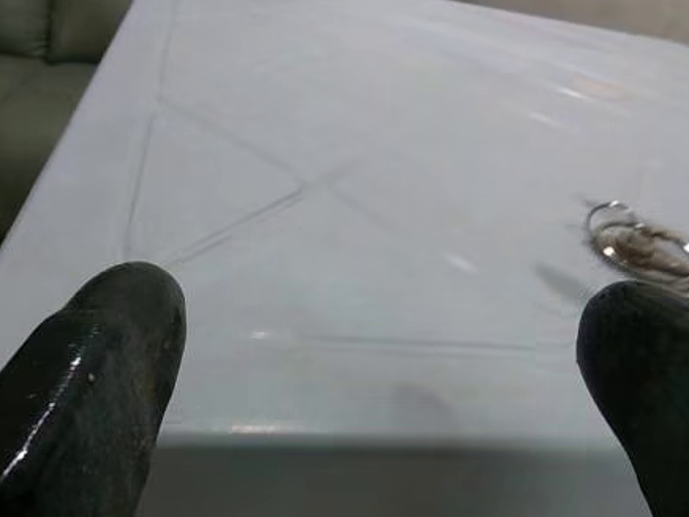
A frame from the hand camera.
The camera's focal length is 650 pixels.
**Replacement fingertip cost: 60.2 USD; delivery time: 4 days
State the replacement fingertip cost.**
60.2 USD

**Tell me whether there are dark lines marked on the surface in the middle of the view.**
Yes, there are dark lines.

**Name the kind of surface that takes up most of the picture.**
A glossy white tabletop

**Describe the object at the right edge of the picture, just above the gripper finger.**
It is a small, shiny item with a metal ring and a brownish part.

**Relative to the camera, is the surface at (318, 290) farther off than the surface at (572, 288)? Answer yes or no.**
no

